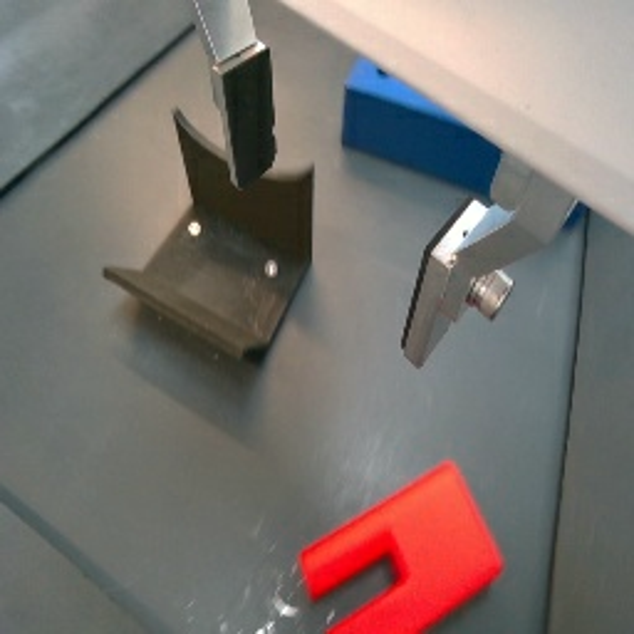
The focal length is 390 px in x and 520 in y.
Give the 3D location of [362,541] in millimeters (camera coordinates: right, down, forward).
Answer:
(29, 93, 213)

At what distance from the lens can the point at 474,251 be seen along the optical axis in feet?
0.325

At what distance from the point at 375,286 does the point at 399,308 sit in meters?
0.025

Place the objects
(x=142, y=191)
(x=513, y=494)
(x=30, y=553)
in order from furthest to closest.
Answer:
(x=142, y=191), (x=513, y=494), (x=30, y=553)

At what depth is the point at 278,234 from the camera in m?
0.319

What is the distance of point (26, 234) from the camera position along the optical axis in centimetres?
34.2

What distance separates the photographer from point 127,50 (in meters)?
0.447

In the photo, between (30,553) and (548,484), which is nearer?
(30,553)

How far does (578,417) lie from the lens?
0.835ft

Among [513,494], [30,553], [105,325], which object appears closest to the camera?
[30,553]

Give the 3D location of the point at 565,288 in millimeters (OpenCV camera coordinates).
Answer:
(212, -18, 318)

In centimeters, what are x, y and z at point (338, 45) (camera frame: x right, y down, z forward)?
(3.6, -26.1, 49.3)

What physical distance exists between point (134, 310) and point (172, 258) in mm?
44

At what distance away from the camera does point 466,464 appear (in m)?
0.252

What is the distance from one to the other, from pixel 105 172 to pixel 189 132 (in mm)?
134

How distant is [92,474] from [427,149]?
1.112ft

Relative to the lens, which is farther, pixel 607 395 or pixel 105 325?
pixel 105 325

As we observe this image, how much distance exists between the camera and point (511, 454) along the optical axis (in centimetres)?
25.4

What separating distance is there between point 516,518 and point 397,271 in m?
0.161

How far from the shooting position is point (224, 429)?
262mm

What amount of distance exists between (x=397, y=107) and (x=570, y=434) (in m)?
0.244

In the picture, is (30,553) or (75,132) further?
(75,132)

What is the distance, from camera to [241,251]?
1.066 feet
